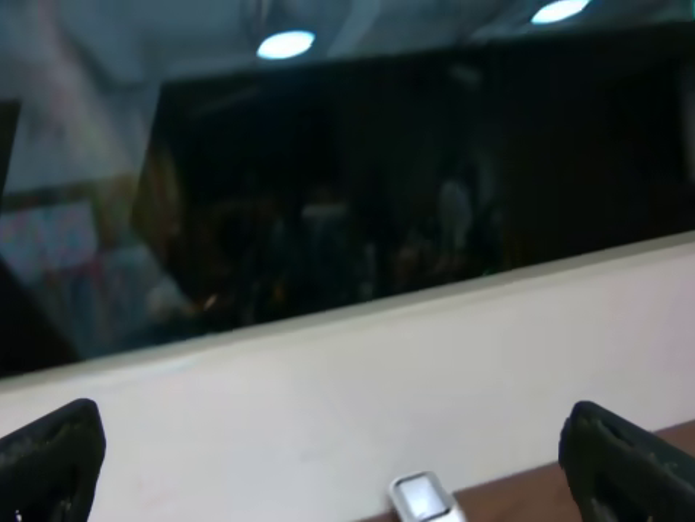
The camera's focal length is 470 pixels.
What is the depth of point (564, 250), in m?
0.926
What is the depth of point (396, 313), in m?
0.820
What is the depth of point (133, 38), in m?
0.747
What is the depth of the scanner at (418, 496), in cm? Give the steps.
Actual size ≈ 10.1 cm
Endpoints: (390, 496), (452, 496)
Apparent size = 452 − 390 = 62 px
Distance = focal length × actual size / apparent size = 470 × 10.1 / 62 = 76.6 cm
